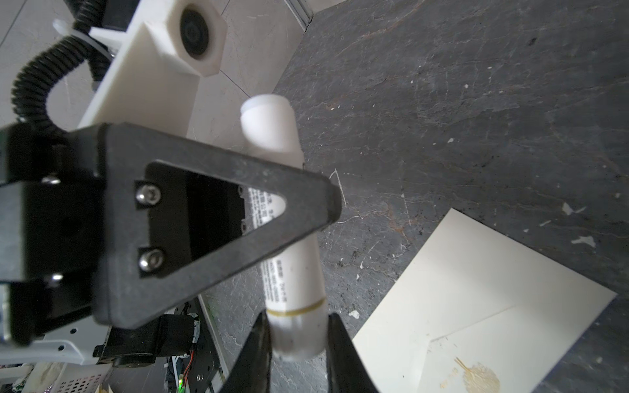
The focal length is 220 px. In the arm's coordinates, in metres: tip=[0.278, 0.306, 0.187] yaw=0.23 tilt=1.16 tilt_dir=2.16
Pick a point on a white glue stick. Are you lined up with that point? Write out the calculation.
White glue stick: pixel (291, 272)
Where the gripper would land, going straight down: (412, 334)
Offset right in the picture ≈ 0.014 m, ignoring height (the point only appears left of the landing spot because of the viewpoint)
Offset up in the picture ≈ 0.013 m
Picture right, in the arm's axes = (cos(yaw), sin(yaw)) = (cos(0.23), sin(0.23)) = (0.974, 0.228)
Picture up, in the arm's axes = (-sin(yaw), cos(yaw)) = (-0.228, 0.974)
Move = offset right × picture right + offset up × picture up = 0.014 × (0.974, 0.228) + 0.013 × (-0.228, 0.974) = (0.011, 0.016) m
Target = tip + move = (0.278, 0.306) + (0.011, 0.016) = (0.289, 0.322) m
Length of the move = √(0.011² + 0.016²) = 0.019 m
Lined up (within 0.02 m)? 0.019 < 0.02, so yes
